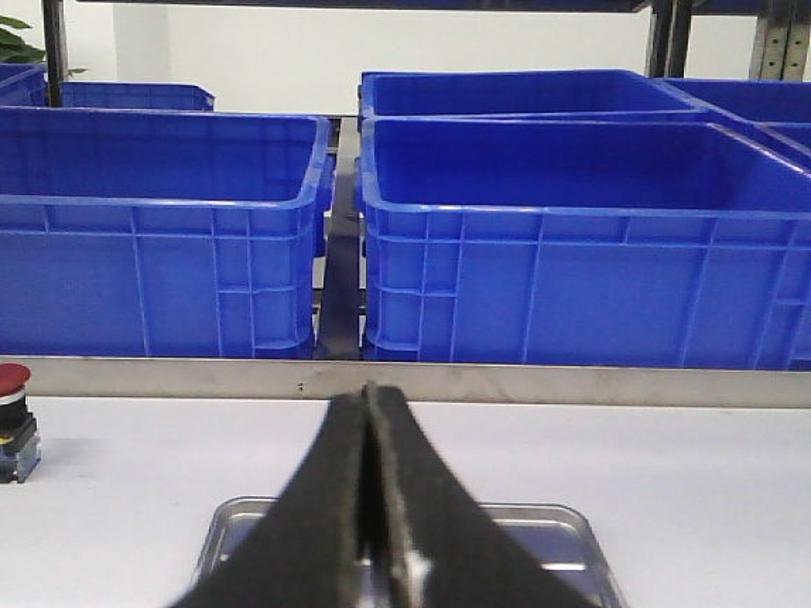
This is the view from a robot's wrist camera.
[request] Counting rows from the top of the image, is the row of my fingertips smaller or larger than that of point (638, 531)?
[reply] The row number is smaller for the fingertips.
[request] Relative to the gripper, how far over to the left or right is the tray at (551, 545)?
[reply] Probably 112 millimeters to the right.
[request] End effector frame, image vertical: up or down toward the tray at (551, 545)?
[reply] Down.
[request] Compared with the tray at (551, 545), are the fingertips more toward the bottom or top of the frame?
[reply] The fingertips are nearer the top of the frame than the tray at (551, 545).
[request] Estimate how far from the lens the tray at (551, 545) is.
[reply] Maybe 410 millimeters.
